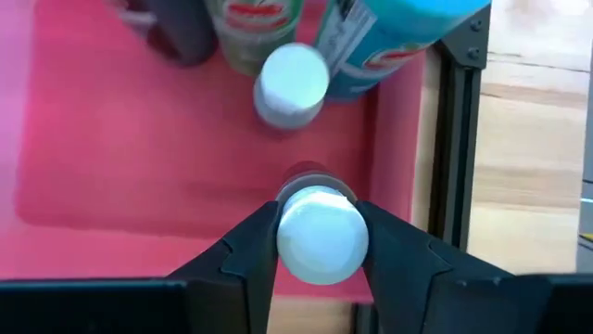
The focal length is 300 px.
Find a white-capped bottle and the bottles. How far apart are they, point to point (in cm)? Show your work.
White-capped bottle: at (319, 231), depth ≈ 8.7 cm
Bottles: at (288, 56), depth ≈ 11.8 cm
Difference in the image plane ≈ 6.3 cm
Depth difference = 11.8 - 8.7 = 3.1 cm
Straight-line distance = √(difference in the image plane² + depth difference²) = √(6.3² + 3.1²) = 7.0 cm
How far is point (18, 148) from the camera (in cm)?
19.9
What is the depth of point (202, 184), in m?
0.211
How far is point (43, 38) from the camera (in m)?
0.202
